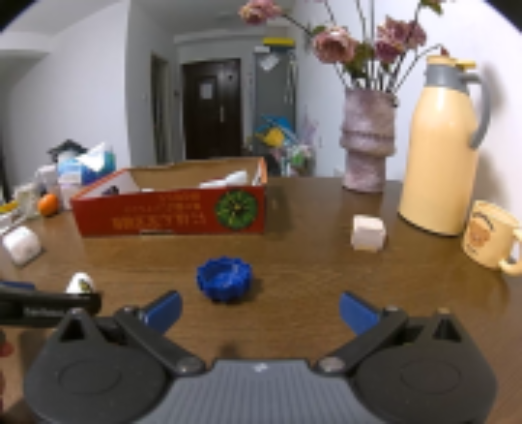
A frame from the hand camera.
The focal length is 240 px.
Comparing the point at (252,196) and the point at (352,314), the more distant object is the point at (252,196).
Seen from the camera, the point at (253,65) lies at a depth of 2440 mm.
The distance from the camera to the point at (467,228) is 281 mm.
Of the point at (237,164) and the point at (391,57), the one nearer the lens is the point at (391,57).
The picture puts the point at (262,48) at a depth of 2327 mm.
